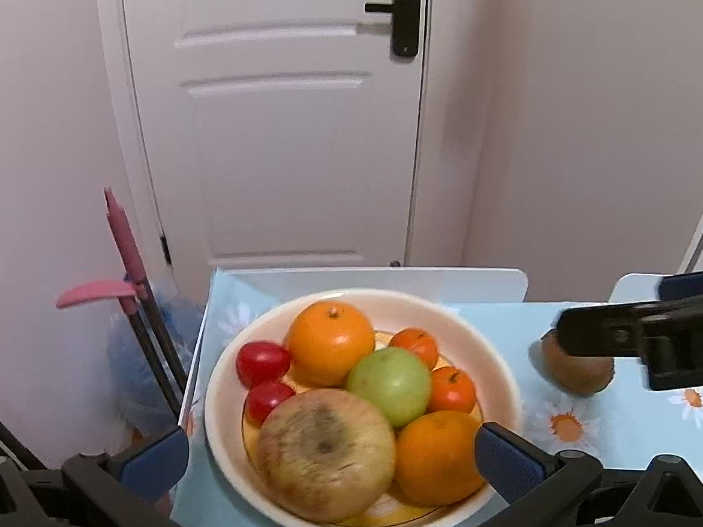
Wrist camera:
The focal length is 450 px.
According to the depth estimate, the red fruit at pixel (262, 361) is 0.29 metres from the camera.
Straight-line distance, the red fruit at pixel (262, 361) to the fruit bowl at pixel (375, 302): 0.11 metres.
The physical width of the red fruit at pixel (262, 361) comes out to 0.04 metres.
